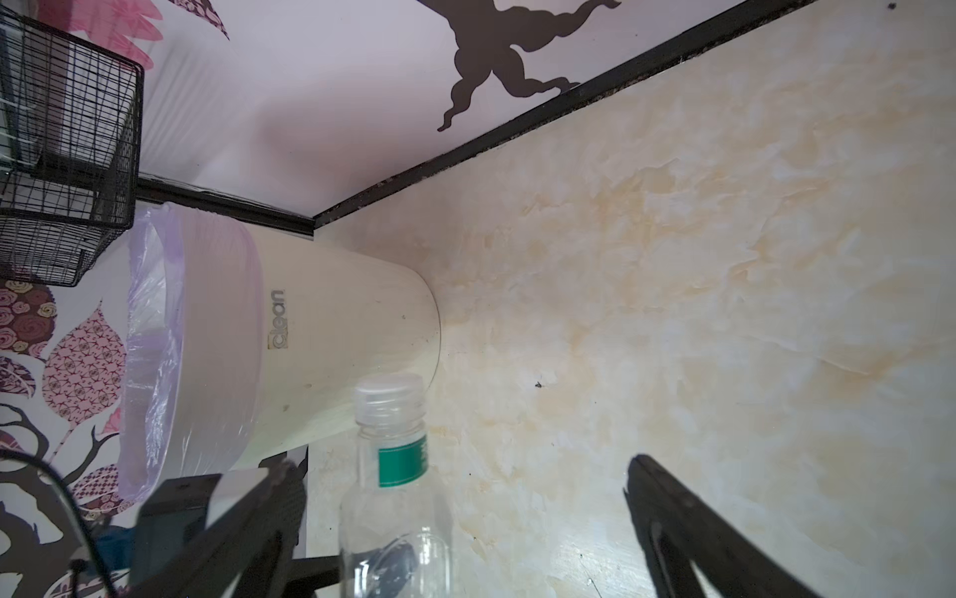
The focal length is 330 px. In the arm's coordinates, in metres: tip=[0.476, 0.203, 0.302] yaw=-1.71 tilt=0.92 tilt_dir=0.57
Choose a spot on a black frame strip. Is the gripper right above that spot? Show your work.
Black frame strip: pixel (695, 36)
Where the gripper would land: (659, 387)
Gap right in the picture ≈ 0.062 m
Gap up in the picture ≈ 0.316 m
Picture right, in the arm's axes = (cos(yaw), sin(yaw)) = (cos(-1.71), sin(-1.71)) = (-0.139, -0.990)
Picture up, in the arm's axes = (-sin(yaw), cos(yaw)) = (0.990, -0.139)
Move = gap right × picture right + gap up × picture up = 0.062 × (-0.139, -0.990) + 0.316 × (0.990, -0.139) = (0.304, -0.105) m
Target = tip + move = (0.476, 0.203) + (0.304, -0.105) = (0.780, 0.098) m
Length of the move = √(0.304² + (-0.105)²) = 0.322 m
Lined up (within 0.02 m)? 0.322 ≥ 0.02, so no
